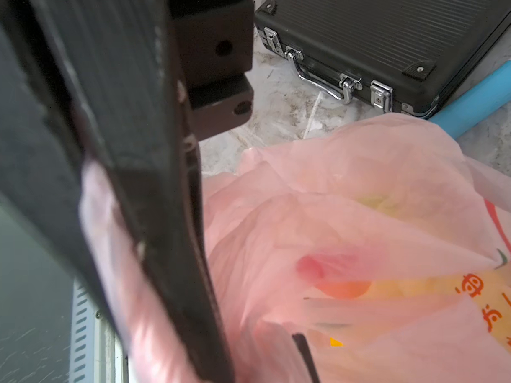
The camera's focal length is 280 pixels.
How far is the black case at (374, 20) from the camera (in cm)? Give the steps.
Physical size: about 30.7 cm
Opposite edges: (264, 2), (495, 40)
Size in pixels = sqrt((495 - 264)^2 + (40 - 2)^2) = 234 px
Distance from the camera = focal length * physical size / size in pixels = 280 * 30.7 / 234 = 36.7 cm
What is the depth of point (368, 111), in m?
0.368
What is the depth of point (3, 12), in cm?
4.6
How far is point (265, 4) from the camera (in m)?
0.422
